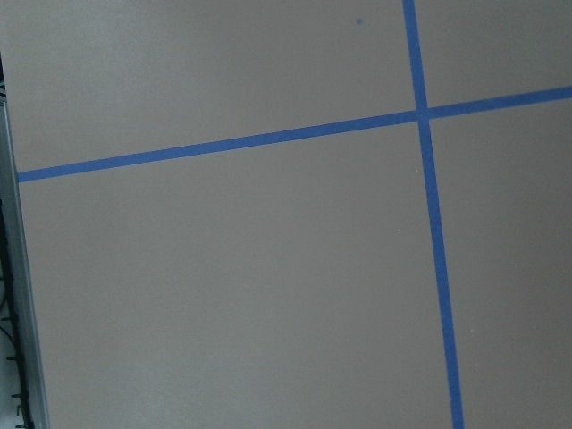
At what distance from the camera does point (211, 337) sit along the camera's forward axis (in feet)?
1.32

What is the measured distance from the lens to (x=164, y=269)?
1.327 feet

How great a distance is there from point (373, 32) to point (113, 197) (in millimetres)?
290

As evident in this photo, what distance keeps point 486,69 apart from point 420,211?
0.447ft

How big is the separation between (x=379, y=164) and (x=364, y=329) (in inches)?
6.03

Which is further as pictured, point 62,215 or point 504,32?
point 62,215

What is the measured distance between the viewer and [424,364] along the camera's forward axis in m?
0.38

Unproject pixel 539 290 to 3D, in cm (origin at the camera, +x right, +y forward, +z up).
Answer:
(22.4, 36.5, -6.5)

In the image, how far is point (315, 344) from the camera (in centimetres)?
39.0

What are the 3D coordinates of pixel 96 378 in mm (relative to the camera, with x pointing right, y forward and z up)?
(-191, 417, -164)

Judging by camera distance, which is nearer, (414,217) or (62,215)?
(414,217)

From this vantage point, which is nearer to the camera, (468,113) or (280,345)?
(468,113)

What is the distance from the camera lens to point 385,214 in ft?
1.24

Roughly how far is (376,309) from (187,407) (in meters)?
0.21

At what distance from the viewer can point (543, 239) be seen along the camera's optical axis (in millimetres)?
363

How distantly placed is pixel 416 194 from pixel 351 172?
0.06 meters

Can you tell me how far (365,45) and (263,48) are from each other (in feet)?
0.31

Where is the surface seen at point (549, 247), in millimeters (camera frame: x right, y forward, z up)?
(231, 363, -27)

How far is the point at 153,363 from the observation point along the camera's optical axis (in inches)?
16.13

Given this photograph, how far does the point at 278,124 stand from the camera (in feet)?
1.27

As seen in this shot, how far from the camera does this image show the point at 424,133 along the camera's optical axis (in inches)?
14.62
